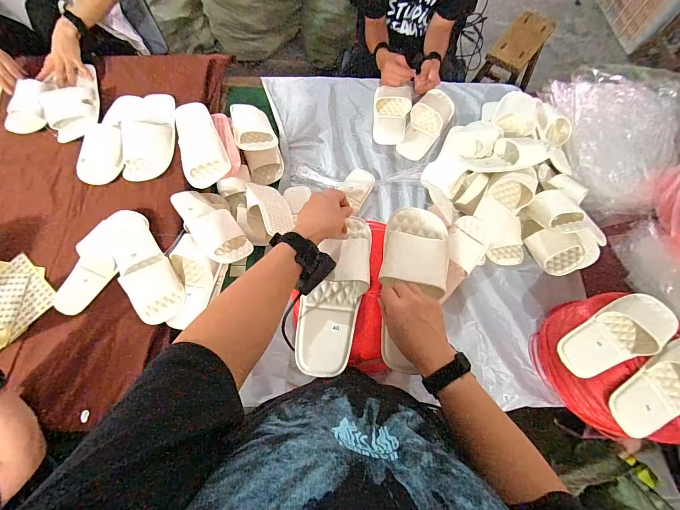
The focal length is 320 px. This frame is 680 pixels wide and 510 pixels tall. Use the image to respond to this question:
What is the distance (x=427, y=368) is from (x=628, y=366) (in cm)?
50.9

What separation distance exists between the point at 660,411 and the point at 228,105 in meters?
1.27

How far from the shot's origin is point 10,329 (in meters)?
0.66

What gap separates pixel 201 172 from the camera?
787mm

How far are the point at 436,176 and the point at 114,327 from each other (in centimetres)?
85.0

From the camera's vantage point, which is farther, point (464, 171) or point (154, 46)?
point (154, 46)

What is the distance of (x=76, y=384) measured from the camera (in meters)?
0.61

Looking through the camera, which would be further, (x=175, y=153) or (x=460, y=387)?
(x=175, y=153)

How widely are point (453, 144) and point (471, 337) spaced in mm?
543

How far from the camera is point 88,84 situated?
2.902ft

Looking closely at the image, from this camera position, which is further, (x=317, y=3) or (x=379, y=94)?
(x=317, y=3)

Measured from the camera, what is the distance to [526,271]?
2.766 feet

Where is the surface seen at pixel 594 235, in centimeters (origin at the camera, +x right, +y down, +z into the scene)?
(64.3, -5.0, 80.3)

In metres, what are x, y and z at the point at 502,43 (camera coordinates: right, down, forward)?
(0.726, -0.943, 1.416)

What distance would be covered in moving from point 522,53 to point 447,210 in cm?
112.0

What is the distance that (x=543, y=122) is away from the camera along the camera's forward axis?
931 mm

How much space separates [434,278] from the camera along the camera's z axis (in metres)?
0.52

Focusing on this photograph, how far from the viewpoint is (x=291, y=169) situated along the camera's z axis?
915 mm

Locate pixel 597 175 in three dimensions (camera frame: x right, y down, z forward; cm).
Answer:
(71.6, -22.1, 88.2)

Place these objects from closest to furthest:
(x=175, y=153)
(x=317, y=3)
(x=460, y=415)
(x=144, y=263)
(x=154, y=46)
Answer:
1. (x=460, y=415)
2. (x=144, y=263)
3. (x=175, y=153)
4. (x=154, y=46)
5. (x=317, y=3)

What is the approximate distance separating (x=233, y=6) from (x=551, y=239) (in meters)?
2.03

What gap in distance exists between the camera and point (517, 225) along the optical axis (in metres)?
0.82

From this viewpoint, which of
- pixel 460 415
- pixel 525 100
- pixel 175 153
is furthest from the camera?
pixel 525 100
